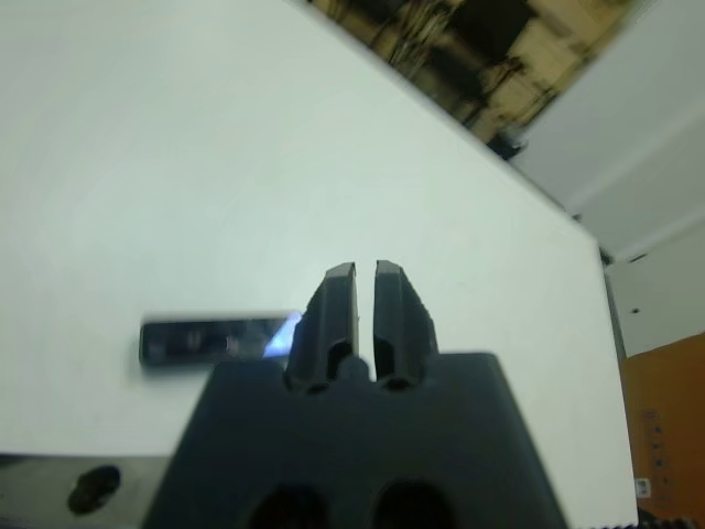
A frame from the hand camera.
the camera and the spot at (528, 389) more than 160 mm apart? yes
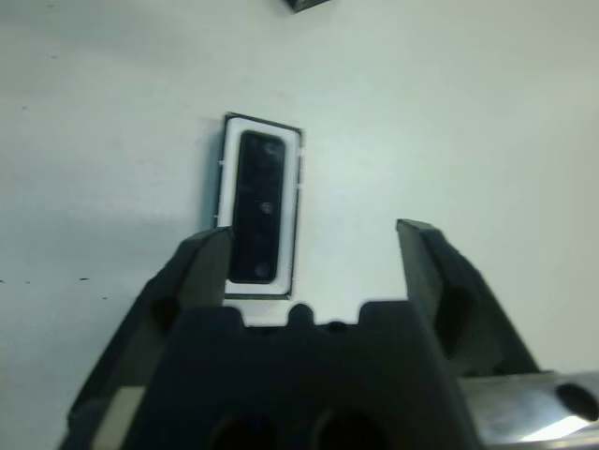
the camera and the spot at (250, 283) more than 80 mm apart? yes
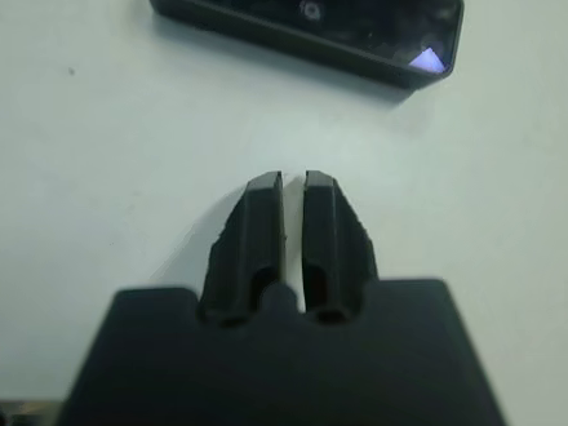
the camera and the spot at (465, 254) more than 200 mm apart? no
